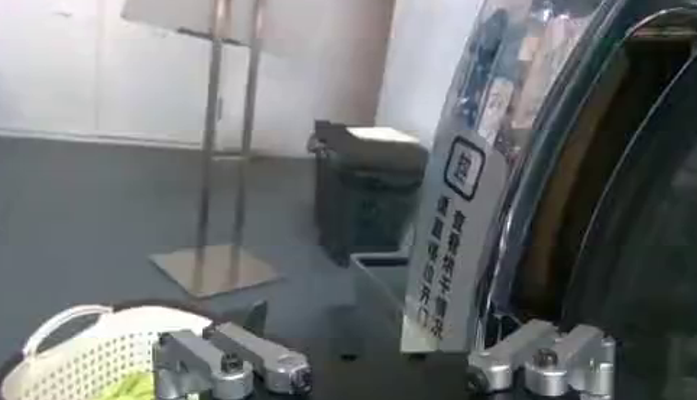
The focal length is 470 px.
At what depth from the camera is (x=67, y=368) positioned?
656mm

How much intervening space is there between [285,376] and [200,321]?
0.657 metres

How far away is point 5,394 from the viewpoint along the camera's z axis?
52.5 cm

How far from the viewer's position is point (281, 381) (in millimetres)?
124

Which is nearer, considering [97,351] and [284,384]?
[284,384]

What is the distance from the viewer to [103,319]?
2.366ft

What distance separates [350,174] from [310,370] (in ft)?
4.894

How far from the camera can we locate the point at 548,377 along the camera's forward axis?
0.400 ft

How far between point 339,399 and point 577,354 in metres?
0.067

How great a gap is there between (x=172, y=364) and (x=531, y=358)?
0.334ft

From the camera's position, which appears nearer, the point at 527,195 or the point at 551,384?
the point at 551,384

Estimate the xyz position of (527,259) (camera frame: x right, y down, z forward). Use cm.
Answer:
(6.8, 2.3, 18.0)

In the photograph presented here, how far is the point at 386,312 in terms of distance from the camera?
992mm

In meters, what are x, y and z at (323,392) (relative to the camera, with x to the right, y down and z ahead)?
(-0.007, 0.052, 0.128)

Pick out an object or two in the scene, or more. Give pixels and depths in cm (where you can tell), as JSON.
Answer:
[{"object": "white sticker", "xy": [456, 247]}, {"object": "door", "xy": [694, 211]}, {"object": "basket", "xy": [87, 363], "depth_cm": 69.5}]

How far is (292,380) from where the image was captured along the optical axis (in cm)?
12.3

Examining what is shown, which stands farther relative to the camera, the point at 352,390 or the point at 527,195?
the point at 527,195

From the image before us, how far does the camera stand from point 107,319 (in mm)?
723
